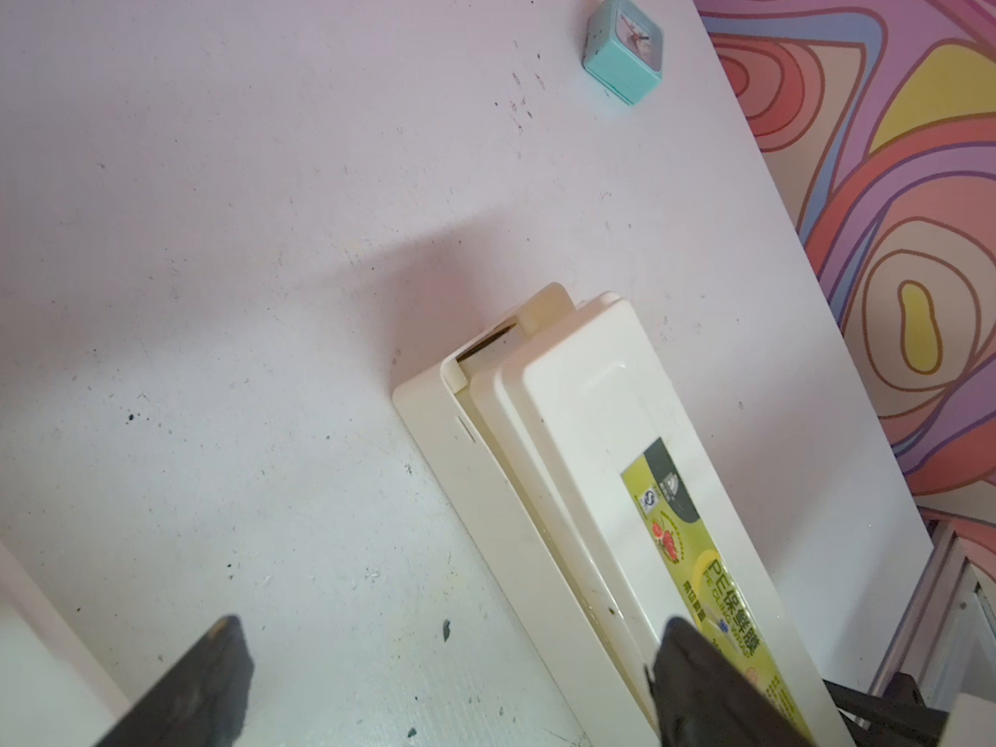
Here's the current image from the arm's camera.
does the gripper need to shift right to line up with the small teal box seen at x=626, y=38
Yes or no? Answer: yes
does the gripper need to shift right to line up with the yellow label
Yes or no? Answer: yes
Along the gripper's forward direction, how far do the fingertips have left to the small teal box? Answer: ~0.400 meters
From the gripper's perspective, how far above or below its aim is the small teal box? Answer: 0.118 meters up
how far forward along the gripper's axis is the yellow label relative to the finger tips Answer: ~0.093 meters
